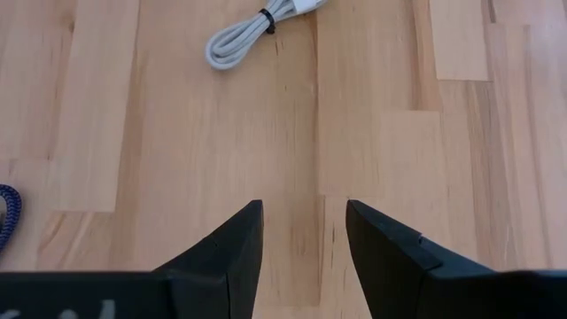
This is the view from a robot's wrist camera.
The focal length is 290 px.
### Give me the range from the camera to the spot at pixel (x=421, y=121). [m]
0.215 metres or so.

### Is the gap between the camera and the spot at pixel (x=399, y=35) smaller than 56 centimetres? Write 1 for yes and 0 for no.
1

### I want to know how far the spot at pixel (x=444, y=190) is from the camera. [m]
Its depth is about 0.207 metres.

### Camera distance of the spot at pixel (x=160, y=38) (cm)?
It's about 21.6 centimetres away.

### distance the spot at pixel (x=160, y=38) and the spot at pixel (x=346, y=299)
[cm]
The distance is about 23.1 centimetres.

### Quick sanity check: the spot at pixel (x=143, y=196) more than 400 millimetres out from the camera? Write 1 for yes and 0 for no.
0

